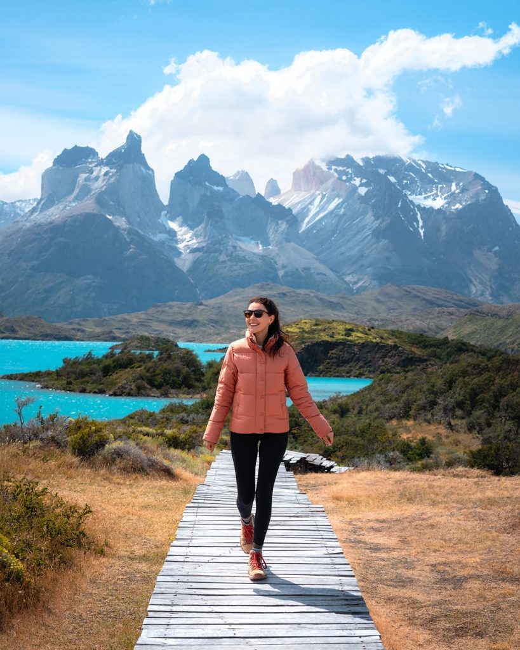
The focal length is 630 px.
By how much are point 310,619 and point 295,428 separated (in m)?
20.6

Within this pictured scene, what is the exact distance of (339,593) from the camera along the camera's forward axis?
14.9 ft

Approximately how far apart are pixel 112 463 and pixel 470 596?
6816 mm

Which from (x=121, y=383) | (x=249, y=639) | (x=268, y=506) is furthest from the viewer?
(x=121, y=383)

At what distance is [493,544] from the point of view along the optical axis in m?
8.04

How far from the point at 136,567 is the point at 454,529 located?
188 inches

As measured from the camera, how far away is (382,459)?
16781 mm

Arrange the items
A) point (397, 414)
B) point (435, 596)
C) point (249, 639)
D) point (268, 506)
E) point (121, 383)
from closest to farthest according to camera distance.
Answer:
1. point (249, 639)
2. point (268, 506)
3. point (435, 596)
4. point (397, 414)
5. point (121, 383)

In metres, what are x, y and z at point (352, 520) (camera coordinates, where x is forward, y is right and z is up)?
(9.85, 1.46, -3.07)

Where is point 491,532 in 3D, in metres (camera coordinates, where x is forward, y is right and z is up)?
(8.61, 3.17, -2.86)

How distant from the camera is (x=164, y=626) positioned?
156 inches

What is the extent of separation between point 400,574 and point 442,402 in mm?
18648

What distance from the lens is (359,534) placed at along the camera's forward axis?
886 centimetres

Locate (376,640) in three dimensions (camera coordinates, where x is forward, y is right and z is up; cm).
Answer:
(390, 72, -196)

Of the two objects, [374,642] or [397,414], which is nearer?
[374,642]

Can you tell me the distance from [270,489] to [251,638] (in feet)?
3.86

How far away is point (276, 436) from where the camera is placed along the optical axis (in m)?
4.82

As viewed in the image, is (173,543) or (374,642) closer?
(374,642)

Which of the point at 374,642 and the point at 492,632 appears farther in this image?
the point at 492,632

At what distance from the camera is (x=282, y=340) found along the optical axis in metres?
4.94

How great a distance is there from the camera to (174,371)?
2213 inches

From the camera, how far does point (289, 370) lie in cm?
491

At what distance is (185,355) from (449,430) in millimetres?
40201
